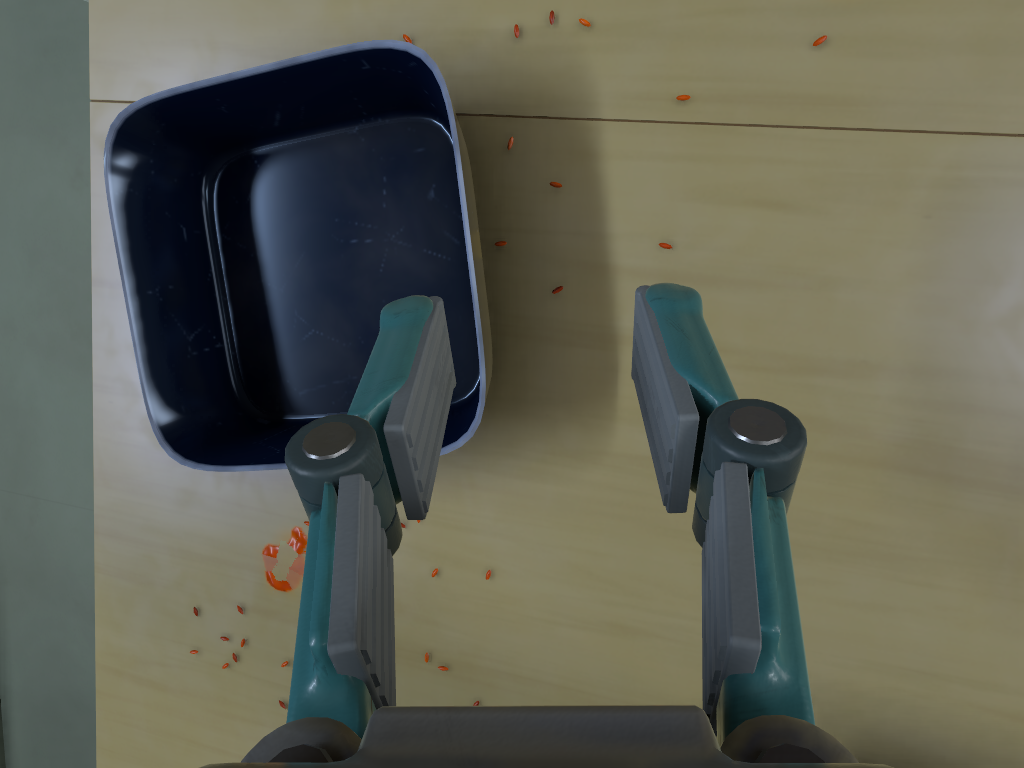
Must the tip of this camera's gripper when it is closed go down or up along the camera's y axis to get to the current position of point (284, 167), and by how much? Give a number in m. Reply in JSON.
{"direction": "up", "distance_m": 0.102}

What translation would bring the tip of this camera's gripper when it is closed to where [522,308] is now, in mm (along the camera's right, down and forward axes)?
(-1, -32, 155)

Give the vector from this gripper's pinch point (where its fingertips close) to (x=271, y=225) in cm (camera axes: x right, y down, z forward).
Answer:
(-12.4, -7.5, 17.8)

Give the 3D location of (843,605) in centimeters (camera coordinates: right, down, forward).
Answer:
(14.1, 9.4, 27.4)

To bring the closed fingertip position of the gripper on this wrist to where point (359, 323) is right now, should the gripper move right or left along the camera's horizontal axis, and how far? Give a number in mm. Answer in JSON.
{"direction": "left", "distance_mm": 80}

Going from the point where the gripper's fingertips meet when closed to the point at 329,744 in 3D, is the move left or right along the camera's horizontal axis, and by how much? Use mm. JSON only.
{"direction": "left", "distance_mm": 25}

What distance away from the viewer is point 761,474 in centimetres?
9.3

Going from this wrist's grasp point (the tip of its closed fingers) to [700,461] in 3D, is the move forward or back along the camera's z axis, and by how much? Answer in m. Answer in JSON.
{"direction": "back", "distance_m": 0.020}

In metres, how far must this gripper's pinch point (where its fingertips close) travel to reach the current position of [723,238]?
0.16

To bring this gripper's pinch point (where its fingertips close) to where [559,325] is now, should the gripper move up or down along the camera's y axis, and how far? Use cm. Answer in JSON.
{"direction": "up", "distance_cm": 2.4}

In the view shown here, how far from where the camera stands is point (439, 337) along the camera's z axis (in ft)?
0.44

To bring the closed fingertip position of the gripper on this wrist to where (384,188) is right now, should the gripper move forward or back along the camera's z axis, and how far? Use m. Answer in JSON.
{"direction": "forward", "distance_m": 0.160}

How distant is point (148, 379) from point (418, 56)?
18.4 centimetres

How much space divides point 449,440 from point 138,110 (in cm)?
19.3

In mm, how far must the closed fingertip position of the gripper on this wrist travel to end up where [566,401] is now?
157

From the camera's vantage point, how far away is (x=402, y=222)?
297 millimetres

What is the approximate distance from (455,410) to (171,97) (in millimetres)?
178

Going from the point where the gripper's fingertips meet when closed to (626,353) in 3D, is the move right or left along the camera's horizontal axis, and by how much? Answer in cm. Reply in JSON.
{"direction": "right", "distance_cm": 4.4}

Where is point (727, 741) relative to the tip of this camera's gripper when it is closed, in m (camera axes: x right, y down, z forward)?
(0.015, 0.038, -0.072)

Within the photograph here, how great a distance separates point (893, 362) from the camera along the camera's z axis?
0.26 meters
